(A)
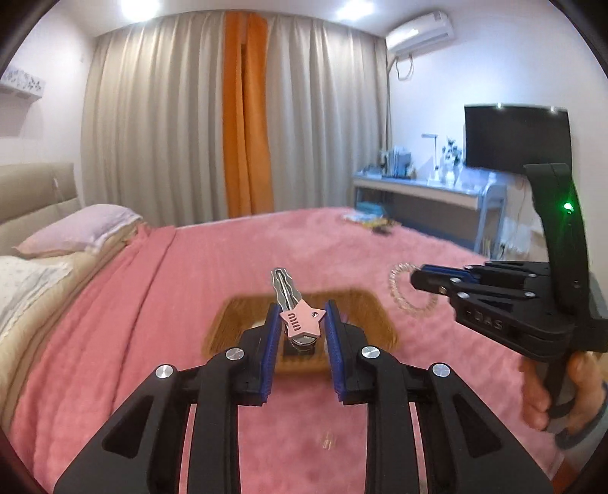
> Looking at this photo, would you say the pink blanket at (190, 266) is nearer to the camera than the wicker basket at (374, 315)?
Nope
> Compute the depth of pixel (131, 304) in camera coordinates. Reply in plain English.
Along the camera's viewing axis, pixel (131, 304) is 47.8 cm out.
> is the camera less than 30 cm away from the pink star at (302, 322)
Yep
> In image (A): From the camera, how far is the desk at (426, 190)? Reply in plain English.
Seen from the camera, the desk at (426, 190) lies at a depth of 146.8 cm.
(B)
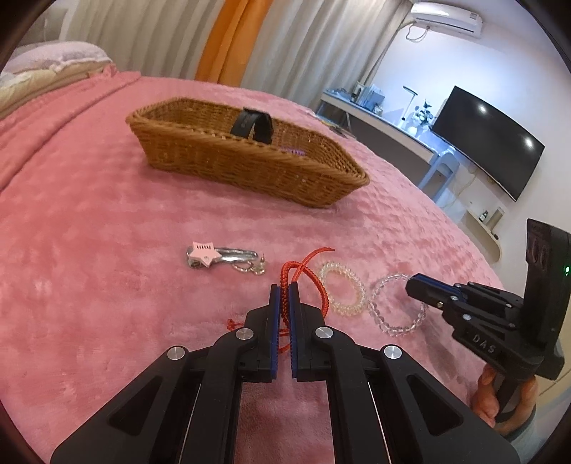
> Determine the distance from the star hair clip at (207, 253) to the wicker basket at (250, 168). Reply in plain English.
The 3D distance between the star hair clip at (207, 253) and the wicker basket at (250, 168) comes to 11.1 cm.
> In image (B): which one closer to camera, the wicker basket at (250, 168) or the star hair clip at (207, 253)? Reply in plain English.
Weighing the wicker basket at (250, 168) against the star hair clip at (207, 253) for camera distance, the nearer is the star hair clip.
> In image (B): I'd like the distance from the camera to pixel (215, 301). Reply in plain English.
Pixel (215, 301) lies at roughly 13.1 cm from the camera.
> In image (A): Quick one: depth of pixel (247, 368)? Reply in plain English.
From where the picture was taken, pixel (247, 368) is about 7.6 cm away.
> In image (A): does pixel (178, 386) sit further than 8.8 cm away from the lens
Nope
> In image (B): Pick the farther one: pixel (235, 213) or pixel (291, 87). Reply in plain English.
Seen from the camera, of pixel (235, 213) and pixel (291, 87) the further one is pixel (291, 87).
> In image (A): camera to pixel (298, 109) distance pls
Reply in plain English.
The scene depth at pixel (298, 109) is 194.0 cm.
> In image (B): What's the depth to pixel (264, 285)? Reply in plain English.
Seen from the camera, pixel (264, 285) lies at a depth of 15.6 cm.
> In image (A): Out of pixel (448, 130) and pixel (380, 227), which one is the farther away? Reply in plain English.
As for pixel (448, 130) and pixel (380, 227), the farther away is pixel (448, 130).
